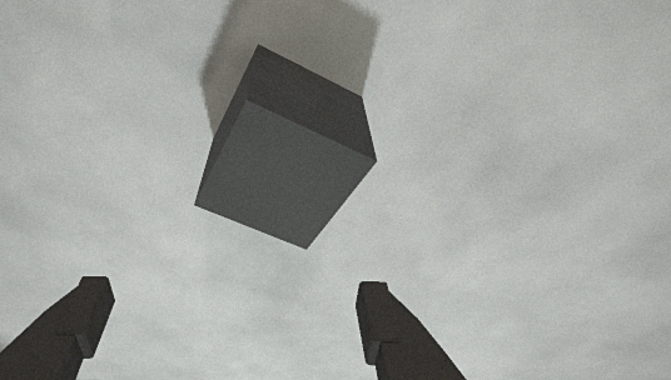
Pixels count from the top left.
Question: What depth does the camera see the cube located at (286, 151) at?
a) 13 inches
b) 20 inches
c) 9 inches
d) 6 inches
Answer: d) 6 inches

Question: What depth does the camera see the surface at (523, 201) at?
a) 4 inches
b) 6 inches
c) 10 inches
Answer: c) 10 inches

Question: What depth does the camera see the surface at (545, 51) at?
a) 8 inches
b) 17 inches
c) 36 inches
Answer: a) 8 inches

